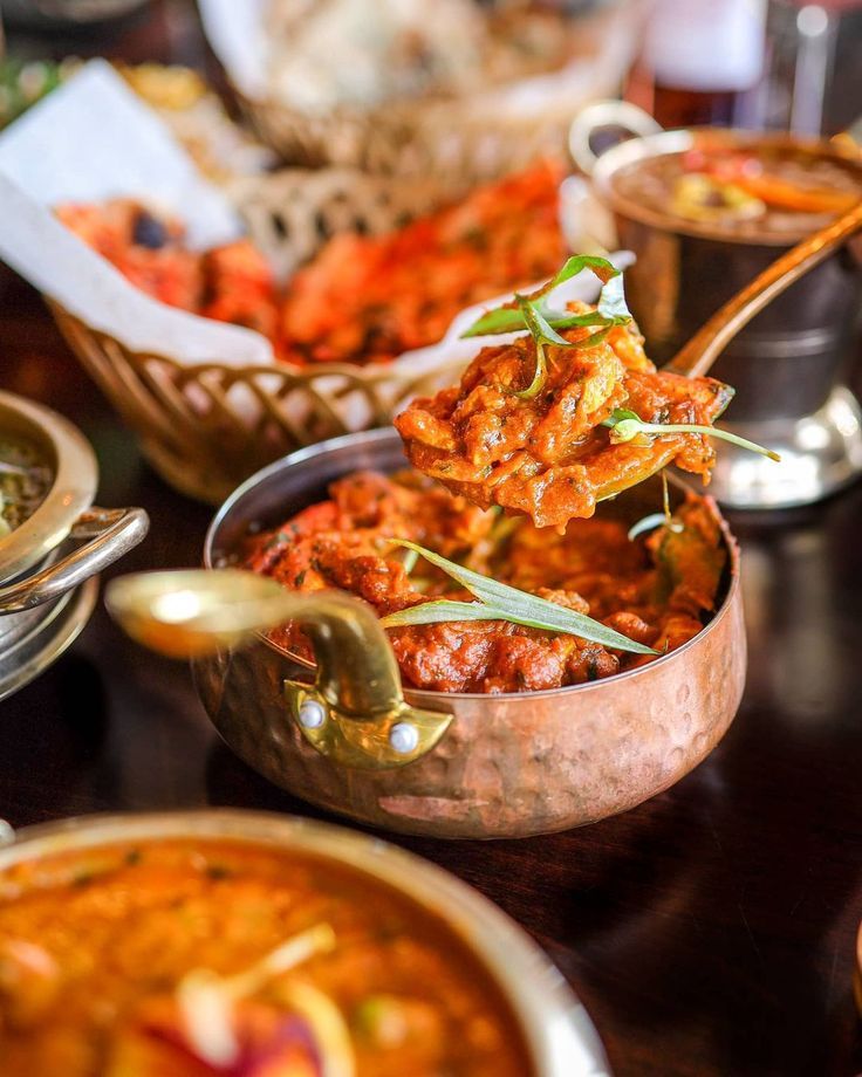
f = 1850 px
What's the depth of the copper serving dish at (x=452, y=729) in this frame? 0.430 m.
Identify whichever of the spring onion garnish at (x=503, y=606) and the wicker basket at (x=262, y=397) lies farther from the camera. The wicker basket.
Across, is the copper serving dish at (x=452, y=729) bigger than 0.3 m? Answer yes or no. No.
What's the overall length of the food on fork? 0.082 m.
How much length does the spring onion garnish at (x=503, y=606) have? 0.070 m.
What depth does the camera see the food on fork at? 0.460 m.
